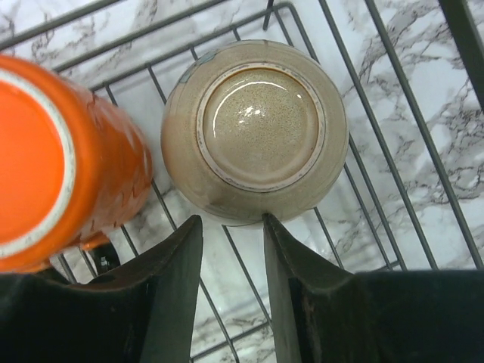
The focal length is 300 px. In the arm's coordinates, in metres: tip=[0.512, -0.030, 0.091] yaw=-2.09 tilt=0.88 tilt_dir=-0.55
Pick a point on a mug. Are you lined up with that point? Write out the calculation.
Mug: pixel (61, 162)
Going straight down, the gripper lands at: (231, 222)
Gap right in the image ≈ -0.061 m
Gap up in the image ≈ 0.028 m
Image right, in the arm's axes = (cos(yaw), sin(yaw)) = (cos(-2.09), sin(-2.09)) = (-0.496, -0.868)
Image up, in the arm's axes = (-sin(yaw), cos(yaw)) = (0.868, -0.496)
Move = gap right × image right + gap up × image up = -0.061 × (-0.496, -0.868) + 0.028 × (0.868, -0.496) = (0.055, 0.039) m
Goal = tip + move = (0.512, -0.030) + (0.055, 0.039) = (0.567, 0.009) m
Length of the move = √(0.055² + 0.039²) = 0.067 m
Lined up (within 0.02 m)? 0.067 ≥ 0.02, so no
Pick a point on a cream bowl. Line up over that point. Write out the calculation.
Cream bowl: pixel (256, 128)
Going straight down, the gripper lands at: (231, 222)
Gap right in the image ≈ 0.013 m
Gap up in the image ≈ 0.044 m
Image right, in the arm's axes = (cos(yaw), sin(yaw)) = (cos(-2.09), sin(-2.09)) = (-0.496, -0.868)
Image up, in the arm's axes = (-sin(yaw), cos(yaw)) = (0.868, -0.496)
Move = gap right × image right + gap up × image up = 0.013 × (-0.496, -0.868) + 0.044 × (0.868, -0.496) = (0.032, -0.033) m
Goal = tip + move = (0.512, -0.030) + (0.032, -0.033) = (0.544, -0.063) m
Length of the move = √(0.032² + (-0.033)²) = 0.046 m
Already lined up (within 0.02 m)? 0.046 ≥ 0.02, so no
